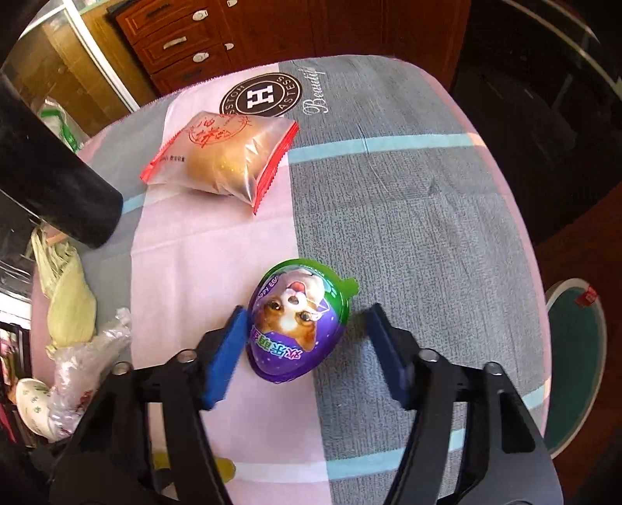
[request] Tell me the distance from the camera to the surface at (330, 404).
(a) 10.8 cm
(b) 38.3 cm
(c) 72.0 cm
(d) 20.4 cm
[reply] (a) 10.8 cm
[request] distance camera the surface at (427, 385)
(a) 12.9 cm
(b) 6.1 cm
[reply] (b) 6.1 cm
[request] What's the camera depth reading for the surface at (419, 228)?
(a) 22.4 cm
(b) 8.0 cm
(c) 13.4 cm
(d) 4.8 cm
[reply] (c) 13.4 cm
[request] Quick one: depth of the surface at (258, 324)?
(a) 10.9 cm
(b) 29.5 cm
(c) 18.0 cm
[reply] (a) 10.9 cm
[request] Check whether the distance from the camera to the surface at (130, 195) exceeds 7 cm.
(a) No
(b) Yes
[reply] (b) Yes
[request] The surface at (143, 103) — depth?
(a) 141.3 cm
(b) 79.4 cm
(c) 447.5 cm
(d) 251.5 cm
[reply] (b) 79.4 cm
[request] Depth of the surface at (224, 363) from the viewer?
(a) 2.4 cm
(b) 4.4 cm
(c) 1.3 cm
(d) 8.0 cm
[reply] (d) 8.0 cm
